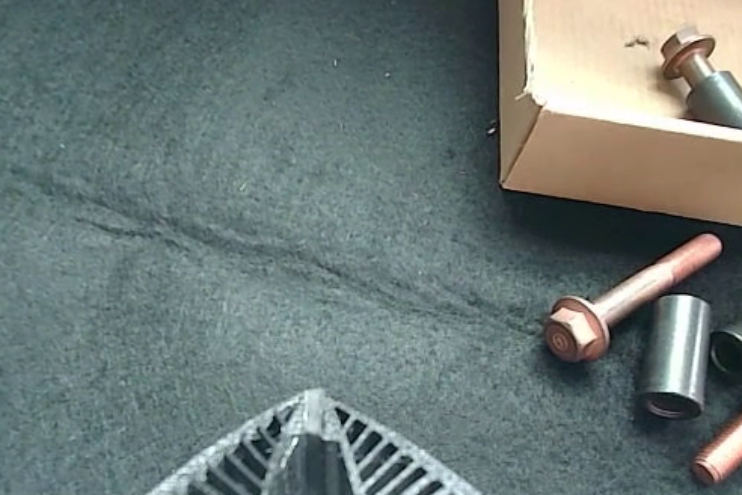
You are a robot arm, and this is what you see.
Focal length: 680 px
Depth of the loose bolt from the viewer (inches)? No need to be exact. ~9 inches.
Please estimate how far the empty sleeve seen at (671, 355) lies from the loose bolt seen at (637, 293). Use inches. No need to be exact. ~1 inch.
How far is the empty sleeve from where the picture was taken (inches)? No need to be exact. ~8 inches.
